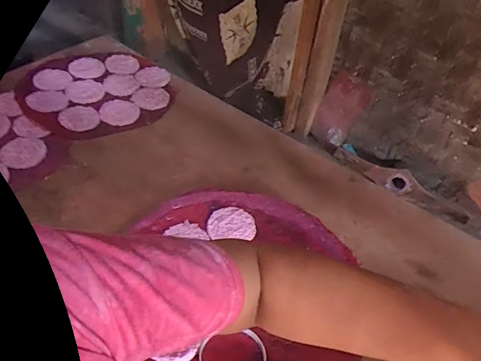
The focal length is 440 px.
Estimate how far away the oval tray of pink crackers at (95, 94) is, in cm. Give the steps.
Opposite edges: (21, 110), (169, 77)
Physical span ≈ 34.1 cm
Apparent span = √((169 - 21)² + (110 - 77)²) = 152 px
Distance = focal length · physical span / apparent span = 440 · 34.1 / 152 = 98.7 cm
